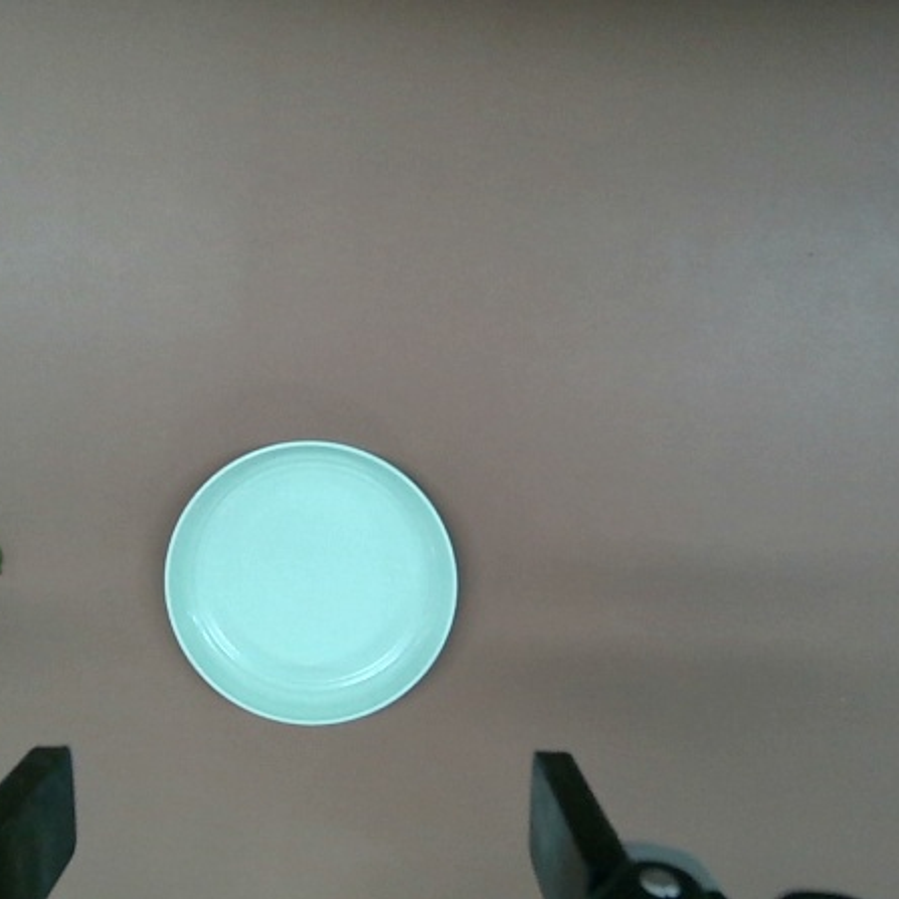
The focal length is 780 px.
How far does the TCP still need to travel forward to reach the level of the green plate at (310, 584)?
approx. 38.3 centimetres
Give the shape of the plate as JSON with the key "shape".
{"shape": "round"}
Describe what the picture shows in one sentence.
A pale mint-green plate sits on a plain brownish-grey surface, with dark gripper fingers visible at the bottom edge.
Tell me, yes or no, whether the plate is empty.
Yes, it's empty.
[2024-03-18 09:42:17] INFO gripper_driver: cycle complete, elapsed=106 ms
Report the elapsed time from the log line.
106 ms
